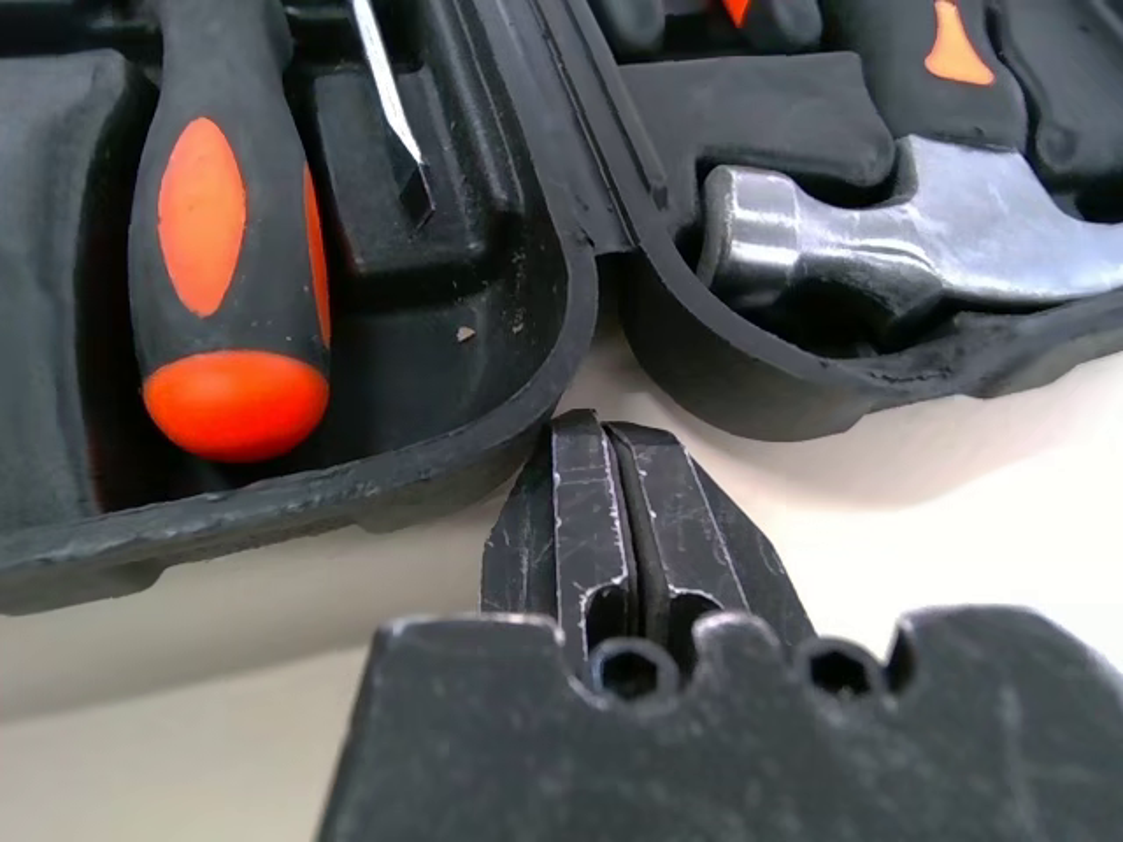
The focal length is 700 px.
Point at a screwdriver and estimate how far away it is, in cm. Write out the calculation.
Pixel: (228, 267)
Endpoints: (130, 235), (319, 223)
Size in the image = √((319 − 130)² + (235 − 223)²) = 189 px
Real size ≈ 2.5 cm
Distance = focal length × real size ÷ size in the image = 700 × 2.5 ÷ 189 = 9.3 cm
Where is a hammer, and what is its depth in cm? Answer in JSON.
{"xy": [969, 232], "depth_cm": 11.7}
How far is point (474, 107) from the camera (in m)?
0.117
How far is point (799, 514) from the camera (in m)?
0.117
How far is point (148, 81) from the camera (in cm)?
11.2
